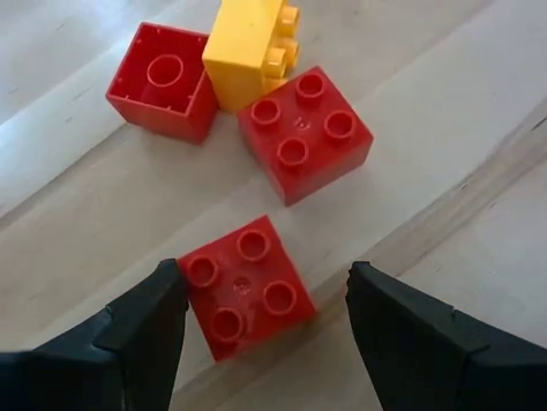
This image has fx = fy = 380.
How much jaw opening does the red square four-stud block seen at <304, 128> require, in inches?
1.3 in.

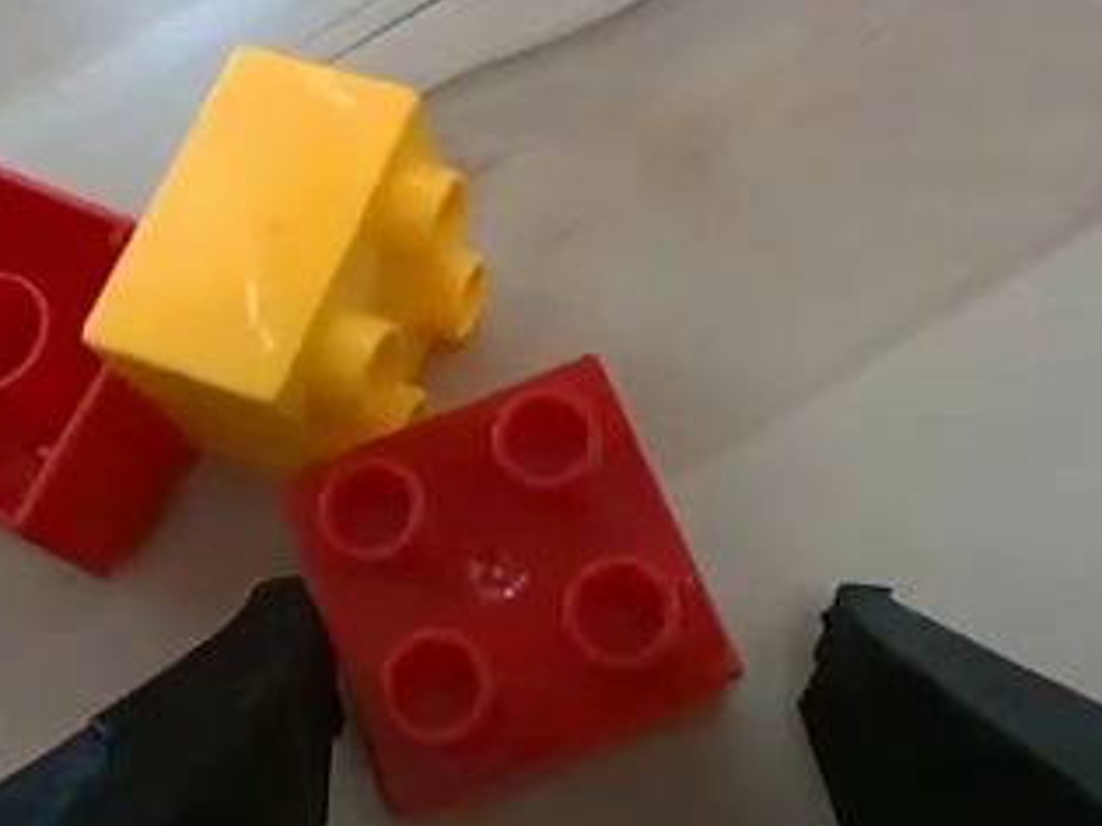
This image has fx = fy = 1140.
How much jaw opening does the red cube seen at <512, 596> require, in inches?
1.2 in.

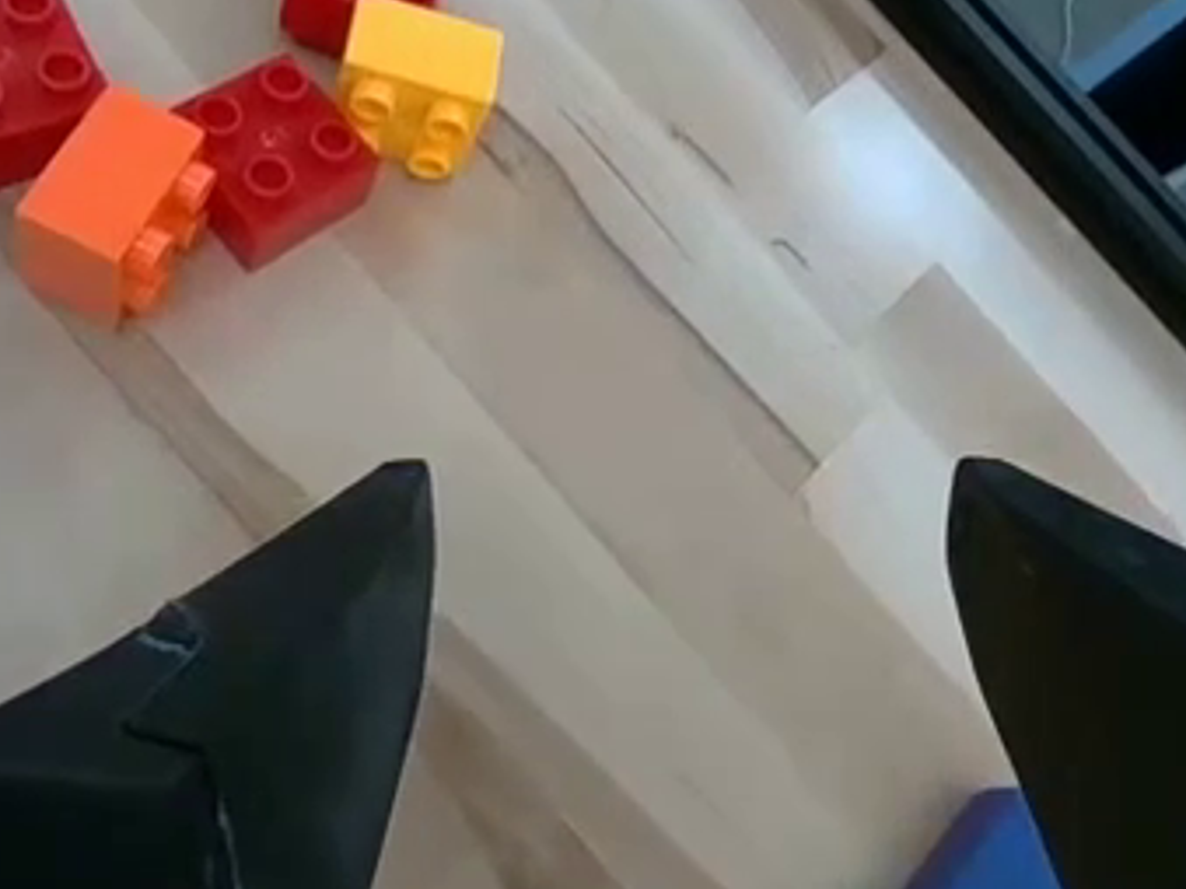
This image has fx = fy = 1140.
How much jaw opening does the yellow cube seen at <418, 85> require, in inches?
1.2 in.

